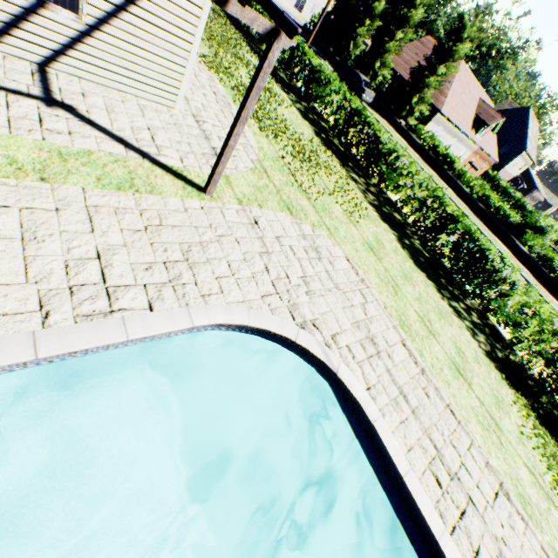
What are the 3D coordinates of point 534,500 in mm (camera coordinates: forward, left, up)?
(5738, -5263, -4564)

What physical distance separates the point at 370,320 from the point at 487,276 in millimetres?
6017

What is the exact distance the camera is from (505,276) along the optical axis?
30.4 feet

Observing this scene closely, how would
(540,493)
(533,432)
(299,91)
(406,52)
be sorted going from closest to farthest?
(540,493) → (533,432) → (299,91) → (406,52)

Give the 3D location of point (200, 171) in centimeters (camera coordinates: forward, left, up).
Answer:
(629, 176, 243)

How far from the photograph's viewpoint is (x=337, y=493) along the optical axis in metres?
5.37

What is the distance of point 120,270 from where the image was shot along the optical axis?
3881 millimetres

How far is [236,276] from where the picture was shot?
16.3 feet

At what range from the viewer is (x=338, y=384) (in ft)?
16.3

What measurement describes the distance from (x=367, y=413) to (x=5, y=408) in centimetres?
518

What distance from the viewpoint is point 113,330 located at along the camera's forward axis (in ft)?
11.0

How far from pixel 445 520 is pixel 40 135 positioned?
8829 millimetres

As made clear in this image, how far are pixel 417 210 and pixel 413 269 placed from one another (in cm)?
299

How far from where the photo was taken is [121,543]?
172 inches

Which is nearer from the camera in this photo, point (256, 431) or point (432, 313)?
point (256, 431)

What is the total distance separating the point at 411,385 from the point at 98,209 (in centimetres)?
657

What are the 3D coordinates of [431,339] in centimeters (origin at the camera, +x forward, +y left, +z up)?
(735, -401, -160)

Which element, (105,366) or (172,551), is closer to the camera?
(105,366)

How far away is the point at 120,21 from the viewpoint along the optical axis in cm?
546

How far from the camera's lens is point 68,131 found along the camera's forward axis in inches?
192

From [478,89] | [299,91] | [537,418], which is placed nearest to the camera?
[537,418]

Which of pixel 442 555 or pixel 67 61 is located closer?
pixel 442 555

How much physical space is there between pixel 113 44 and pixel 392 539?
10522mm
